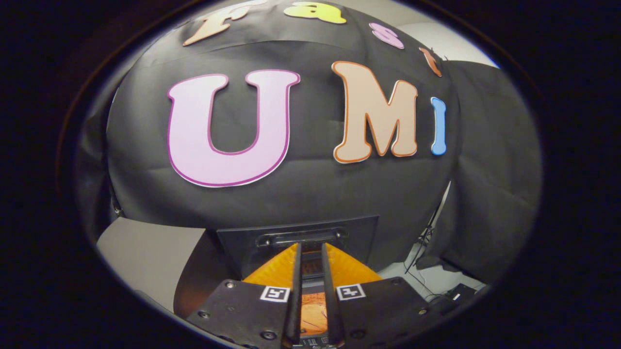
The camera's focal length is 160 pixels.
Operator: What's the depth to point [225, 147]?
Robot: 35.9 centimetres
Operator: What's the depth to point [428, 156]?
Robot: 57.5 centimetres
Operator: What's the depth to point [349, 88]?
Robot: 39.2 centimetres
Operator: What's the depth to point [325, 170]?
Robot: 46.1 centimetres
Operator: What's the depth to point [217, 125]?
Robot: 33.6 centimetres
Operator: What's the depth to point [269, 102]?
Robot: 35.5 centimetres
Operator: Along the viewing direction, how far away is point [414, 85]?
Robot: 44.6 centimetres
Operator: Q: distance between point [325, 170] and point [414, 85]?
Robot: 57.1 centimetres
